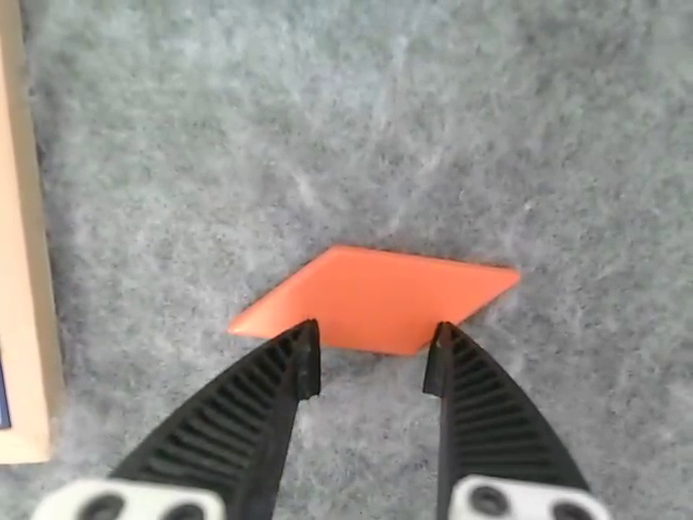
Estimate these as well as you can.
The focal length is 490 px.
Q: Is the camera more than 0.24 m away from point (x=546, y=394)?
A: no
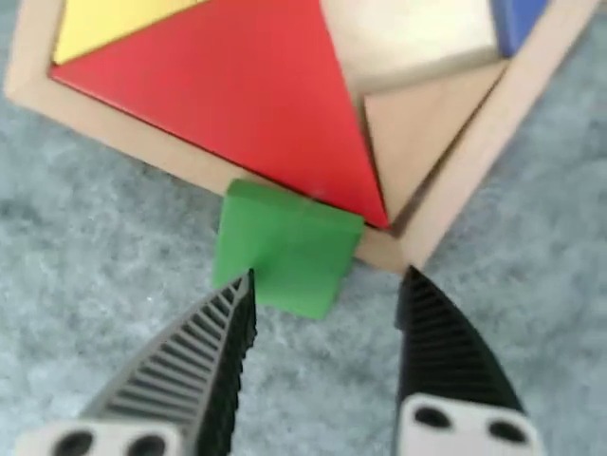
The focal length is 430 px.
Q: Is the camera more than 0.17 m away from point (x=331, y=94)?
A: no
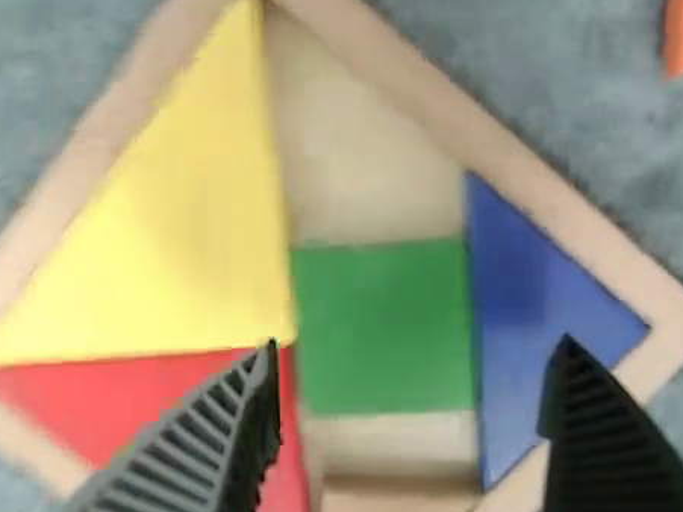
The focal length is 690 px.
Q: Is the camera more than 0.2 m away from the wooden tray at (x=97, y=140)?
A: no
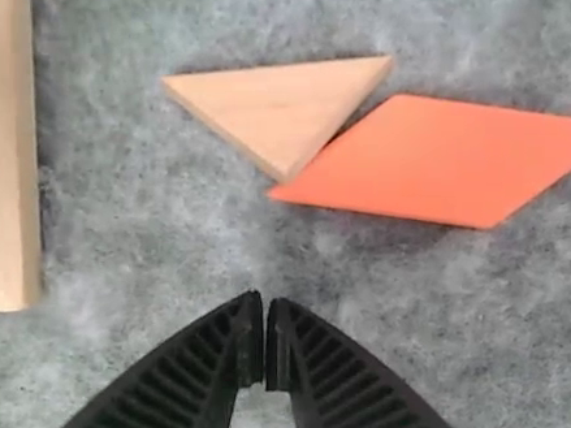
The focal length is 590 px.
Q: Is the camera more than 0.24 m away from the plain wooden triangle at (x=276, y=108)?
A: no
